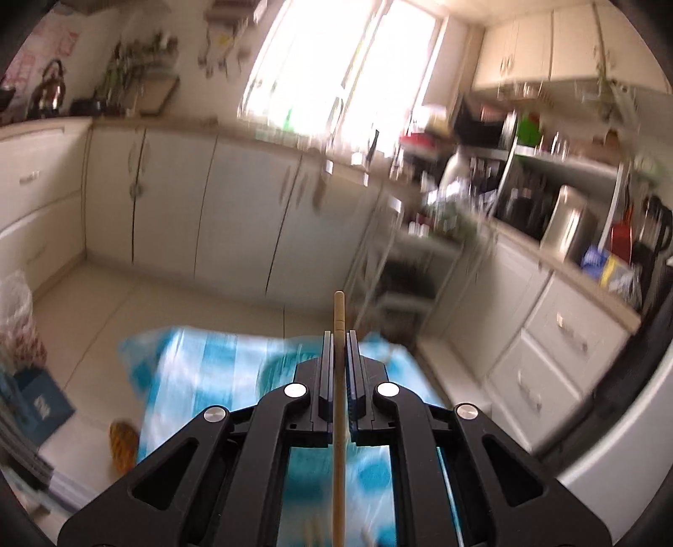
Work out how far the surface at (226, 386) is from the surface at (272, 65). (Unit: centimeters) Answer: approx. 176.5 centimeters
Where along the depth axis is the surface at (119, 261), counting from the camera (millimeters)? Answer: approx. 1028 millimeters
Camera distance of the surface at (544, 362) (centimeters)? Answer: approx. 57.7 centimeters
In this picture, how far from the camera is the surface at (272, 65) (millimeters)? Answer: approx. 1231 millimeters
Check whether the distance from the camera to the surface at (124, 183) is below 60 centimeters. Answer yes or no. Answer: no
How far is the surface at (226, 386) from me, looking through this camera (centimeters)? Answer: approx. 34.8 centimeters
